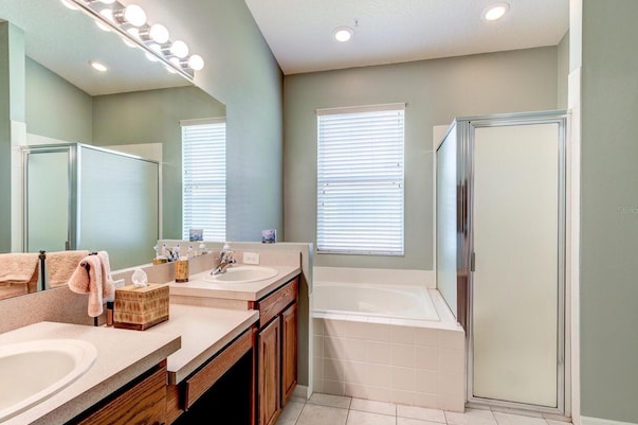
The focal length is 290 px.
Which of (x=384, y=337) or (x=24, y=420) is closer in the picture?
(x=24, y=420)

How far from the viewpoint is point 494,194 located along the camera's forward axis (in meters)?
1.99

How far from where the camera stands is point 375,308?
113 inches

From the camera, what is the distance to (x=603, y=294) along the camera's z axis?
5.72ft

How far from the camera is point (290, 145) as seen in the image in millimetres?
3290

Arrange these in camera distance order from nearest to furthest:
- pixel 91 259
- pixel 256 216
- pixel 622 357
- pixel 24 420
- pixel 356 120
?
1. pixel 24 420
2. pixel 91 259
3. pixel 622 357
4. pixel 256 216
5. pixel 356 120

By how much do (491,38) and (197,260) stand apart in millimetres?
3126

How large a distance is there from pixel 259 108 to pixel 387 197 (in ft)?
5.08

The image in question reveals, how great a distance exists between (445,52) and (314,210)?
6.74 feet

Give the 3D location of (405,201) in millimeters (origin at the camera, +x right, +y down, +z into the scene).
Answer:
(897, -111, 3006)

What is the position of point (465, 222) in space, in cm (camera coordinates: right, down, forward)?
(101, 7, 202)

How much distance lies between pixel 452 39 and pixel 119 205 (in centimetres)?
300

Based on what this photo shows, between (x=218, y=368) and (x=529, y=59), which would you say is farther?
(x=529, y=59)

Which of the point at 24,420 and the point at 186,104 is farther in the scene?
the point at 186,104

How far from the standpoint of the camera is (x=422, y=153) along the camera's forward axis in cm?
297

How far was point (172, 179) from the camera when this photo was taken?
64.6 inches

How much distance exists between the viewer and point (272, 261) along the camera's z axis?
2029mm

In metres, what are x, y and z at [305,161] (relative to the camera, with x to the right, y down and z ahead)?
(-0.16, -0.57, 3.25)

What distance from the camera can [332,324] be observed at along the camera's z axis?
2.07 meters

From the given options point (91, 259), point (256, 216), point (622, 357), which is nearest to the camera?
point (91, 259)

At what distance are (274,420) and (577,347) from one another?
187 cm

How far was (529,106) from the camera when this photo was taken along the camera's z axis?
8.99 feet

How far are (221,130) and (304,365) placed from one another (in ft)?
5.70
